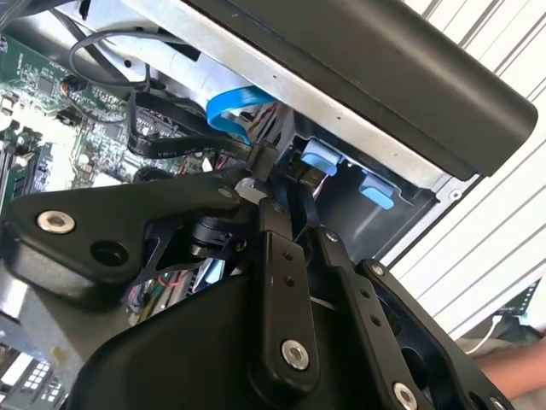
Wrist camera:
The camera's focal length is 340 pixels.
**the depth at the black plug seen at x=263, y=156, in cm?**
Its depth is about 13.6 cm.

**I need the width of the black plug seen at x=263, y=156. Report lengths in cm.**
The black plug seen at x=263, y=156: about 1.0 cm.

